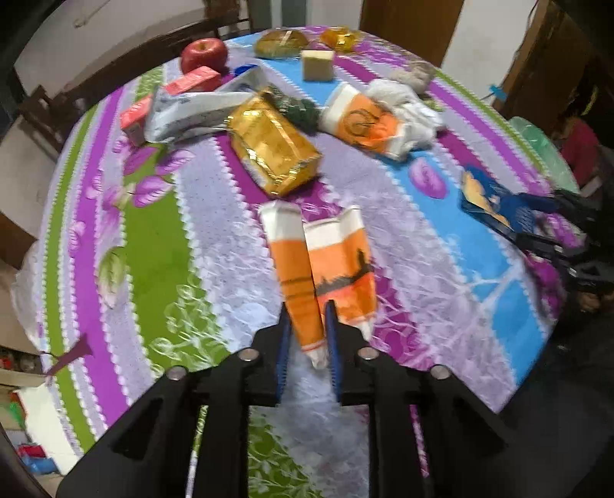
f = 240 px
How far away from the viewer does the spot at column 148, row 272 sit? Use inches. Tell me briefly. Answer: Looks like 5.9 in.
Checking: how far is the grey-white plastic wrapper at column 196, row 111 from my camera right now? Use inches. Tell me briefly. Answer: The camera is 7.0 in from the grey-white plastic wrapper at column 196, row 111.
distance from camera to the spot at column 363, row 318? Use inches. Tell me briefly. Answer: About 4.9 in from the camera.
Compute the norm of the vector from the grey-white plastic wrapper at column 196, row 111 to the flattened orange-and-white carton at column 319, row 268. Use inches. Tell me briefly. Answer: That's roughly 7.5 in.
the flattened orange-and-white carton at column 319, row 268 or the pale yellow block at column 316, row 64 nearer to camera
Tell me briefly. Answer: The flattened orange-and-white carton.
Estimate how far from the lens the spot at column 314, row 341 is. Use inches. Tell me briefly. Answer: Roughly 4.5 in.
Which is at a greater distance from the camera, the crumpled gold foil bag at column 272, row 146 or the spot at column 353, row 302? Tell me briefly. Answer: Farther: the crumpled gold foil bag at column 272, row 146
